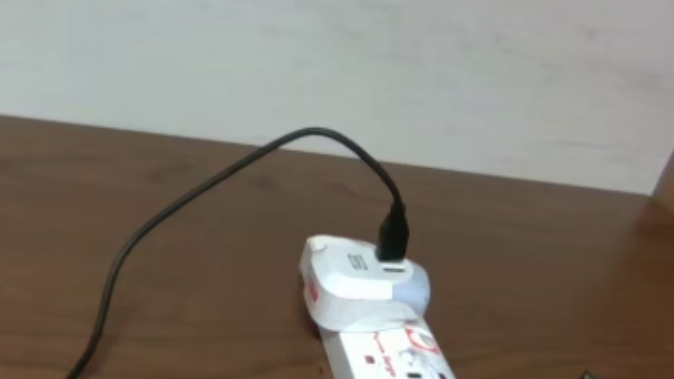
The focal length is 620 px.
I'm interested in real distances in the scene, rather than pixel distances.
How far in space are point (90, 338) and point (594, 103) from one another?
0.56m

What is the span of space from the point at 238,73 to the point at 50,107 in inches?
7.18

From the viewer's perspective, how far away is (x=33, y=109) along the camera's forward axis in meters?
0.56

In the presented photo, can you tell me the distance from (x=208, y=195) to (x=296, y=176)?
10.1cm

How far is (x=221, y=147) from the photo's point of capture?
1.957ft

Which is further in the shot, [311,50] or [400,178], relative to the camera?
[400,178]

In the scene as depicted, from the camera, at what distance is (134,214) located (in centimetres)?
45.1

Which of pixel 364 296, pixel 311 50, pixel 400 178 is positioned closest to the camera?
pixel 364 296

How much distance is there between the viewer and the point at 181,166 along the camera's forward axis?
1.779ft

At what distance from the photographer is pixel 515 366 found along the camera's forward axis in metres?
0.40

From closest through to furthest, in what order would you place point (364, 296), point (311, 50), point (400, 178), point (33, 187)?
point (364, 296), point (33, 187), point (311, 50), point (400, 178)

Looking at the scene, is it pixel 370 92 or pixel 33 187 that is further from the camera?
pixel 370 92

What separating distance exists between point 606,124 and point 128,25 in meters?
0.50

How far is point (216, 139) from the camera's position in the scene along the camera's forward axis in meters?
0.61

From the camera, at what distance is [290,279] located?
1.392ft

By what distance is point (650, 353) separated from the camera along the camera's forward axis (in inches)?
17.81

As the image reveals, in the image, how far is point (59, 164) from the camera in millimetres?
493

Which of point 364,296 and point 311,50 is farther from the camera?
point 311,50

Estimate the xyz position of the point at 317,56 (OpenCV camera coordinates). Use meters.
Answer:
(-0.021, -0.125, 0.596)

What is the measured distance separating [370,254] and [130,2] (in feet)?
1.10

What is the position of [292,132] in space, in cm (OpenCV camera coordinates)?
(-4.6, -5.6, 61.8)

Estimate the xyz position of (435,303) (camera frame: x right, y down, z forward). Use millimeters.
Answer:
(67, 81, 443)

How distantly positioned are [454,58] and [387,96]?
0.234 ft
